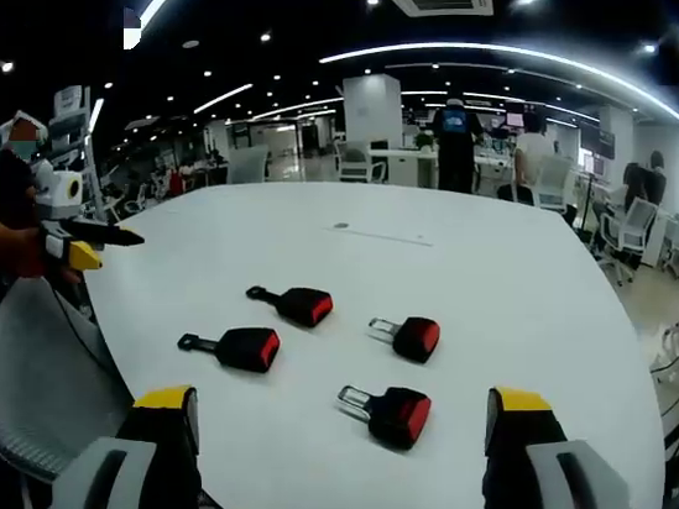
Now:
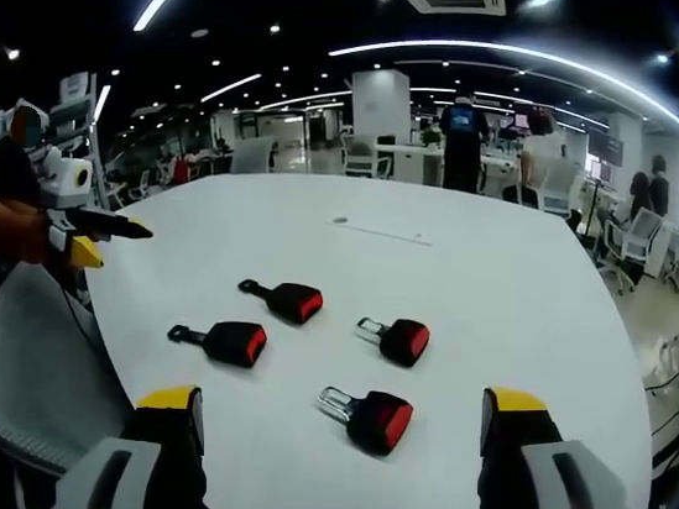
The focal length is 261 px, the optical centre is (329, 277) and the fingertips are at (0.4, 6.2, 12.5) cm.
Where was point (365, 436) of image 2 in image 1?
[387, 431]
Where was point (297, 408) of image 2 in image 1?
[315, 409]
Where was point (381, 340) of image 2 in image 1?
[394, 338]
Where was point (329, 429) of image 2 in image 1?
[350, 427]
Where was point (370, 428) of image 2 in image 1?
[391, 423]
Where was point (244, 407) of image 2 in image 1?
[260, 410]
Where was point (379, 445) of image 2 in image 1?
[401, 439]
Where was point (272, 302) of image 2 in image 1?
[282, 306]
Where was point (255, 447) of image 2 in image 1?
[275, 450]
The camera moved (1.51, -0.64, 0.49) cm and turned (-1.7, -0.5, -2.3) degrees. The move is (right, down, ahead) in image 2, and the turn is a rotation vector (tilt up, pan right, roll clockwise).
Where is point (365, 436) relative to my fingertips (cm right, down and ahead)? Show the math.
Match in image 1: (387, 431)
Lens distortion: too large to triangulate
Estimated depth ≈ 18.9 cm
Right of the camera ≈ 3.0 cm
Down from the camera ≈ 13.5 cm
Offset = (right, down, depth) - fingertips = (3.0, 13.5, 18.9) - (0.4, 6.2, 12.5) = (2.6, 7.3, 6.4) cm
Between the fingers? no
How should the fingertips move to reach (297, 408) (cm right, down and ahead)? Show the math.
Match in image 1: (315, 409)
Lens distortion: too large to triangulate
Estimated depth ≈ 23.6 cm
Right of the camera ≈ -3.3 cm
Down from the camera ≈ 13.2 cm
Offset = (right, down, depth) - fingertips = (-3.3, 13.2, 23.6) - (0.4, 6.2, 12.5) = (-3.7, 7.0, 11.1) cm
Between the fingers? no
